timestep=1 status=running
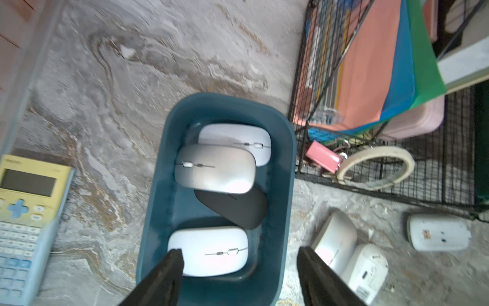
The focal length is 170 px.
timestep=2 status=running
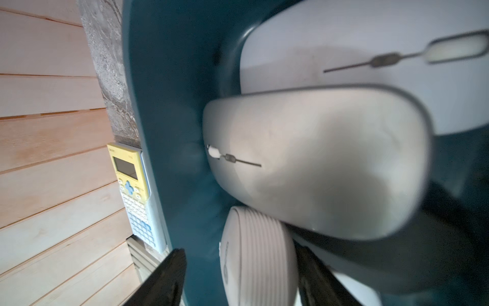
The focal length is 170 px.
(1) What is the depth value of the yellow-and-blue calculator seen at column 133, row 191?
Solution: 9.8 in
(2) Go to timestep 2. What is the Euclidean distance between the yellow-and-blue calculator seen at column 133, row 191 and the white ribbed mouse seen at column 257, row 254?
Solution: 9.1 in
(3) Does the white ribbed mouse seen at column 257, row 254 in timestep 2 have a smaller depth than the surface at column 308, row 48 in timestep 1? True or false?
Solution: true
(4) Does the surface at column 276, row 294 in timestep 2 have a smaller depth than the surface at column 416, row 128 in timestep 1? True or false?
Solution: true
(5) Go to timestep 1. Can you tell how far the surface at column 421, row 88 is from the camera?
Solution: 6.7 in
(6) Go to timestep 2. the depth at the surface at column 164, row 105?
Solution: 3.9 in
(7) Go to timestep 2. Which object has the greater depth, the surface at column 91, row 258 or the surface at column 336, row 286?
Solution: the surface at column 91, row 258
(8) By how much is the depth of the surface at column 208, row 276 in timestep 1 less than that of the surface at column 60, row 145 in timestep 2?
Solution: 1.9 in
